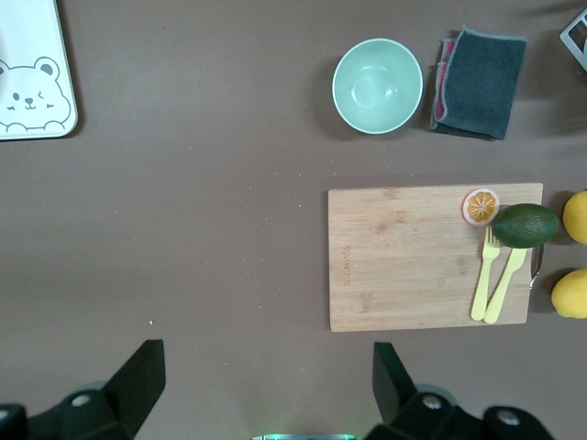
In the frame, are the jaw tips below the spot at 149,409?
No
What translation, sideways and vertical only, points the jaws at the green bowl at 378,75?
Right by 13.1 cm / up by 22.6 cm
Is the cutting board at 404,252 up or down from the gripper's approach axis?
Down
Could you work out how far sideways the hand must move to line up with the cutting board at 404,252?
Right by 18.8 cm
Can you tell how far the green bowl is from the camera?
49.9 cm
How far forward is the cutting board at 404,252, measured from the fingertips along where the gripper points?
39.6 cm
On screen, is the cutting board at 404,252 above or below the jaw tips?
Above
